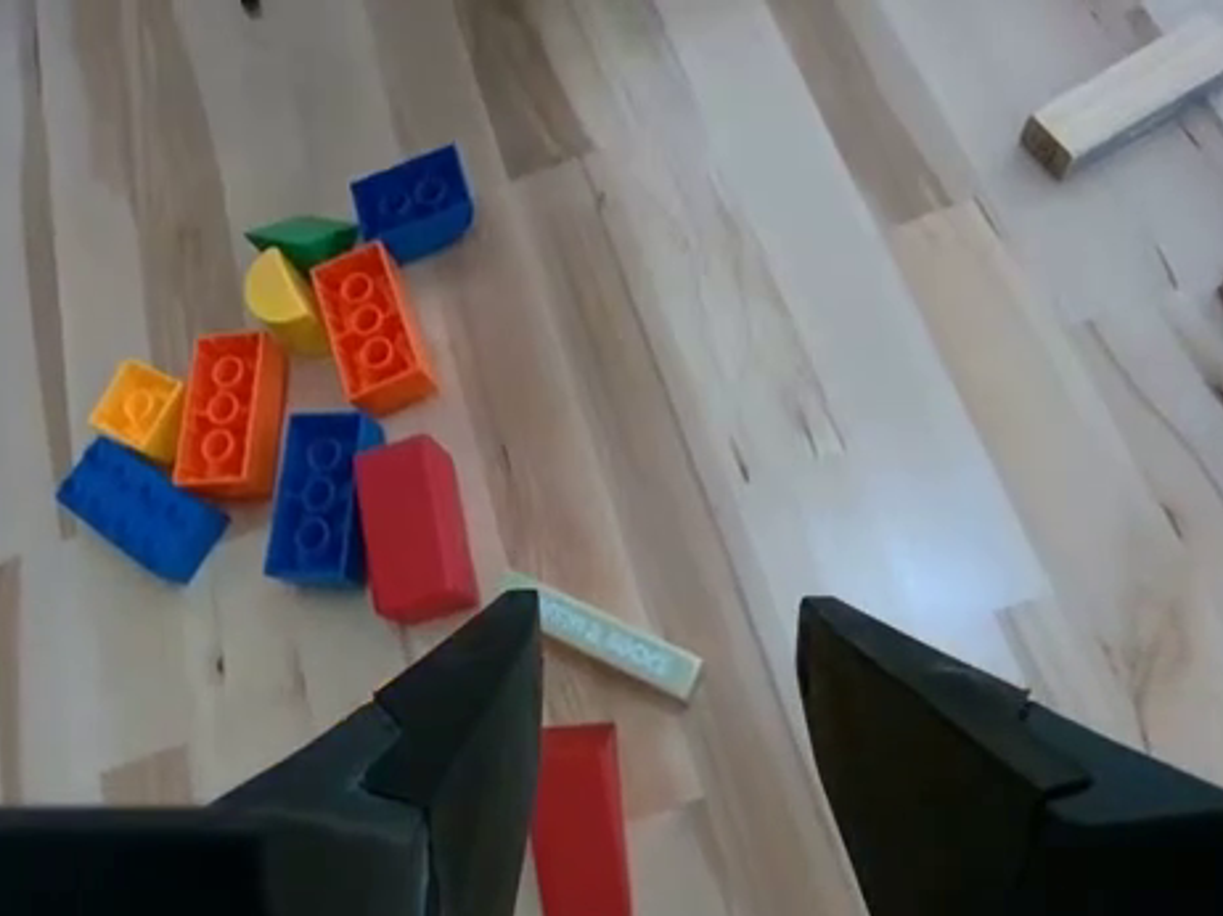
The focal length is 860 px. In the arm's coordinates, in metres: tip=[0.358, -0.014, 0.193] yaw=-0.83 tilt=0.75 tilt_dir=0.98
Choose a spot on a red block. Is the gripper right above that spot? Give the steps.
Red block: pixel (424, 586)
Going straight down, the gripper lands at: (746, 744)
Offset right in the image ~ -0.103 m
Offset up in the image ~ 0.050 m
Image right, in the arm's axes = (cos(yaw), sin(yaw)) = (cos(-0.83), sin(-0.83)) = (0.675, -0.738)
Image up, in the arm's axes = (-sin(yaw), cos(yaw)) = (0.738, 0.675)
Move = offset right * image right + offset up * image up = -0.103 * (0.675, -0.738) + 0.050 * (0.738, 0.675) = (-0.033, 0.110) m
Target = tip + move = (0.358, -0.014) + (-0.033, 0.110) = (0.325, 0.096) m
Length of the move = sqrt((-0.033)**2 + 0.110**2) = 0.115 m
Lined up (within 0.02 m)? 0.115 >= 0.02, so no
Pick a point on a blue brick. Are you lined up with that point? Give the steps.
Blue brick: pixel (165, 528)
Going straight down, the gripper lands at: (746, 744)
Offset right in the image ~ -0.215 m
Offset up in the image ~ 0.079 m
Image right, in the arm's axes = (cos(yaw), sin(yaw)) = (cos(-0.83), sin(-0.83)) = (0.675, -0.738)
Image up, in the arm's axes = (-sin(yaw), cos(yaw)) = (0.738, 0.675)
Move = offset right * image right + offset up * image up = -0.215 * (0.675, -0.738) + 0.079 * (0.738, 0.675) = (-0.087, 0.212) m
Target = tip + move = (0.358, -0.014) + (-0.087, 0.212) = (0.271, 0.198) m
Length of the move = sqrt((-0.087)**2 + 0.212**2) = 0.229 m
Lined up (within 0.02 m)? 0.229 >= 0.02, so no
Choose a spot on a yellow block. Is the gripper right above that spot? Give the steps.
Yellow block: pixel (276, 289)
Going straight down, the gripper lands at: (746, 744)
Offset right in the image ~ -0.173 m
Offset up in the image ~ 0.172 m
Image right, in the arm's axes = (cos(yaw), sin(yaw)) = (cos(-0.83), sin(-0.83)) = (0.675, -0.738)
Image up, in the arm's axes = (-sin(yaw), cos(yaw)) = (0.738, 0.675)
Move = offset right * image right + offset up * image up = -0.173 * (0.675, -0.738) + 0.172 * (0.738, 0.675) = (0.010, 0.244) m
Target = tip + move = (0.358, -0.014) + (0.010, 0.244) = (0.368, 0.230) m
Length of the move = sqrt(0.010**2 + 0.244**2) = 0.244 m
Lined up (within 0.02 m)? 0.244 >= 0.02, so no
